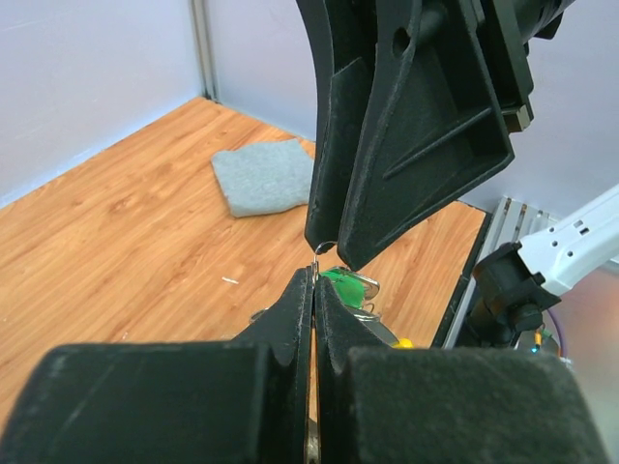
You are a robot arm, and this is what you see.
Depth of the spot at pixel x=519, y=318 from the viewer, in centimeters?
42.5cm
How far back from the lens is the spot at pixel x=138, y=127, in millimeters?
807mm
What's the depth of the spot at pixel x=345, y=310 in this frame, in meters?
0.104m
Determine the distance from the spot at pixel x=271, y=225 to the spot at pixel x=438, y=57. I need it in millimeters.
519mm
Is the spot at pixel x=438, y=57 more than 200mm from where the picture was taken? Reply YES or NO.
NO
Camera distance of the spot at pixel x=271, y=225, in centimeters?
64.3cm
